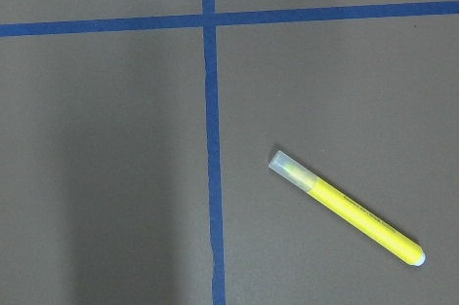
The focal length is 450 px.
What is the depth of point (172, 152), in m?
0.362
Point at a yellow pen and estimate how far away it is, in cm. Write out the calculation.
Location: (347, 209)
Endpoints: (273, 157), (424, 262)
Size in the image = √((424 − 273)² + (262 − 157)²) = 184 px
Actual size ≈ 13.7 cm
Depth = focal length × actual size / size in the image = 450 × 13.7 / 184 = 33.5 cm
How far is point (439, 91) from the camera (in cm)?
34.9
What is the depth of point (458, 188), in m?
0.346
